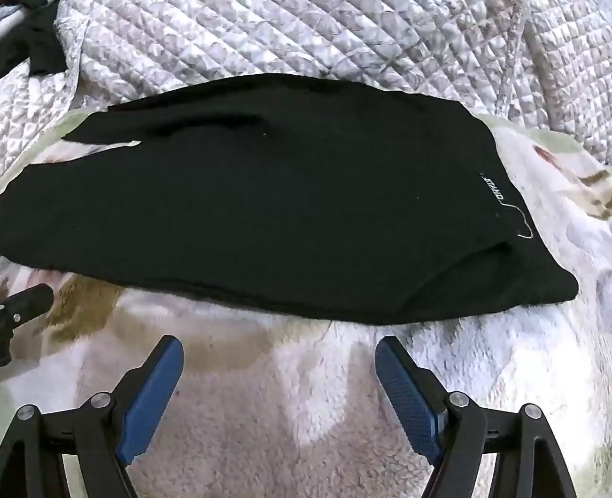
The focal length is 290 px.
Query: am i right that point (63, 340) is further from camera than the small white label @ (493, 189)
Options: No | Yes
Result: No
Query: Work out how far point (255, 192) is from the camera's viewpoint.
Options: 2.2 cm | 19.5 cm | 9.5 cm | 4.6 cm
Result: 19.5 cm
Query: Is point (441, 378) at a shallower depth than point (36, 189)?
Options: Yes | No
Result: Yes
